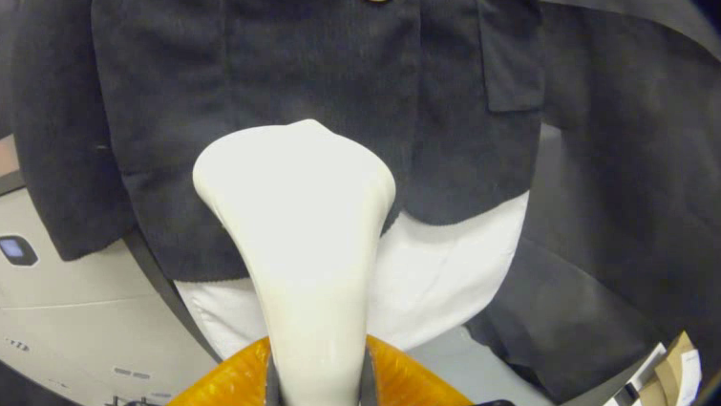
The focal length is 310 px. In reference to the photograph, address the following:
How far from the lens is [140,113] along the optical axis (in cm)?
12.5

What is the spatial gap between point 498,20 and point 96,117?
11.75 inches

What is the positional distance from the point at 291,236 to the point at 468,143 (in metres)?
0.164

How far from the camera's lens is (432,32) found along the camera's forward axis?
17.5 cm

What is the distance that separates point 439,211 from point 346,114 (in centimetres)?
11.3

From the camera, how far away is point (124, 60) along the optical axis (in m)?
0.108

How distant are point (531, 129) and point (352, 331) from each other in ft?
0.829

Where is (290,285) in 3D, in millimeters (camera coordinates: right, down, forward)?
(-27, 37, 115)

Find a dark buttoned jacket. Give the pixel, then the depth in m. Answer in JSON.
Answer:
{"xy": [278, 57], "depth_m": 0.142}

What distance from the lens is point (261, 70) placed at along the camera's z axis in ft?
0.468

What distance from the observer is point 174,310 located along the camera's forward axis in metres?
0.257

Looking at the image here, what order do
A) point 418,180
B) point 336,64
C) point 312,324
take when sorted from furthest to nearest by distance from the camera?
point 418,180, point 336,64, point 312,324

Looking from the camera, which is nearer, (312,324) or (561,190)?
(312,324)

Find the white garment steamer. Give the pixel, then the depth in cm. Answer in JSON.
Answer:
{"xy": [302, 248], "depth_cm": 12.2}

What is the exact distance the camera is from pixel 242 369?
9.6cm

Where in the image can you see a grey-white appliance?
[39,296]

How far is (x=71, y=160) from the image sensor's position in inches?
4.79

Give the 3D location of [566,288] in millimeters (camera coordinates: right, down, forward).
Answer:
(600, 268, 696)

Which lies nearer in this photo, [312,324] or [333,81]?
[312,324]

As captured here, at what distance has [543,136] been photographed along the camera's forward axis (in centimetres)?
71.9
